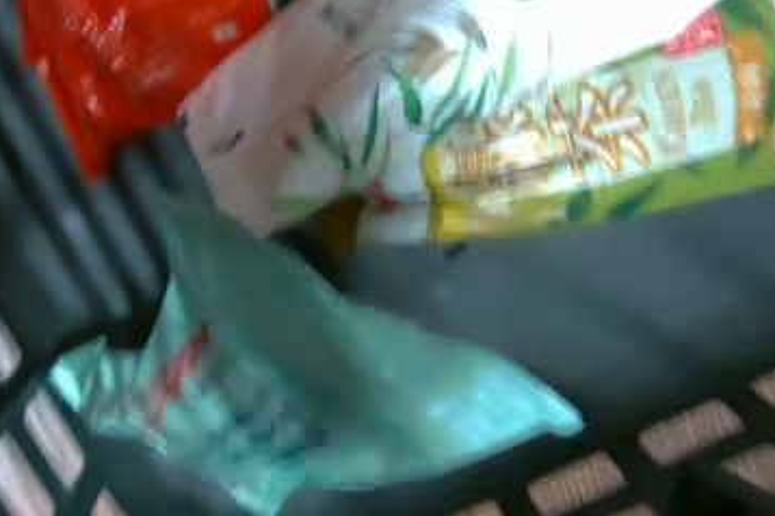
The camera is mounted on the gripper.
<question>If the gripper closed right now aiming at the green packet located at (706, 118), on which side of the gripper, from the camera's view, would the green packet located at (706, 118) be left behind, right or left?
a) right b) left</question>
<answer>a</answer>
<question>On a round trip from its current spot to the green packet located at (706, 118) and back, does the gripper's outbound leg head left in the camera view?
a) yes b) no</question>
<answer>b</answer>
